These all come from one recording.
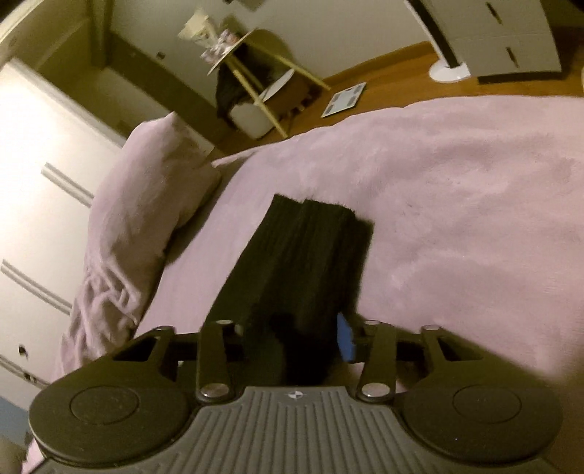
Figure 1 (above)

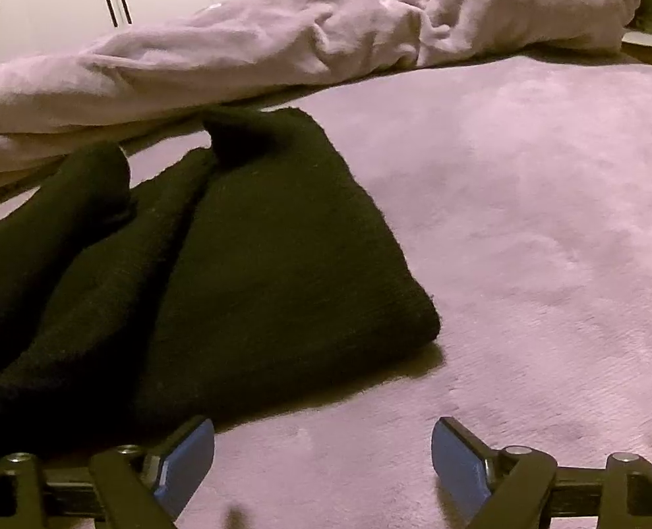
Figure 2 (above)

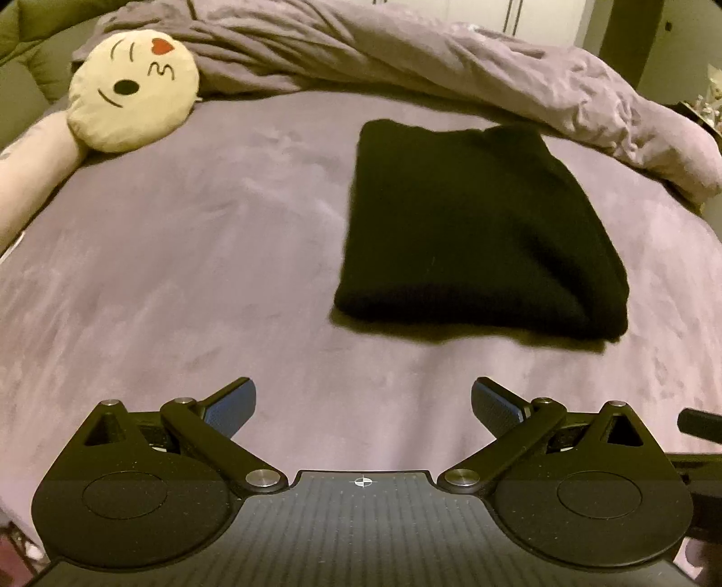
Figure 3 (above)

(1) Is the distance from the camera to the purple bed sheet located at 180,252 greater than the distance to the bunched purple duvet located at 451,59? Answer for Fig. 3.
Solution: No.
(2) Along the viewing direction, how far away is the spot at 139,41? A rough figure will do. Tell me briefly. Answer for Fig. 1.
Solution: 72 in, roughly.
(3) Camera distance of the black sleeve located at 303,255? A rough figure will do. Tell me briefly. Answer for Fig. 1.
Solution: 6 in.
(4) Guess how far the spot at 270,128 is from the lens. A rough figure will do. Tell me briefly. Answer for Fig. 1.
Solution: About 82 in.
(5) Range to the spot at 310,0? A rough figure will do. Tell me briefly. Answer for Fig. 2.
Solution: About 23 in from the camera.
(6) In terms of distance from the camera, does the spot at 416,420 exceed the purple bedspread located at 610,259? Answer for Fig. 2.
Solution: No.
